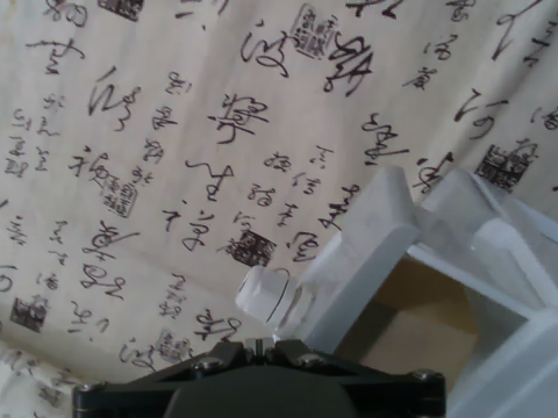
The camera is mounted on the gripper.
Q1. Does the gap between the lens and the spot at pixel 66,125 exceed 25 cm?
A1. yes

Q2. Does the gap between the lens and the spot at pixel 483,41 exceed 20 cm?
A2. yes

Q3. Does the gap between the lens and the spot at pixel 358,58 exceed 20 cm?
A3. yes

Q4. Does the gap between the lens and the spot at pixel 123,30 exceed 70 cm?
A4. no

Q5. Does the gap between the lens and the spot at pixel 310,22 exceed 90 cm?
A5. no

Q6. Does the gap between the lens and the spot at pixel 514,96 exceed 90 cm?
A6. no

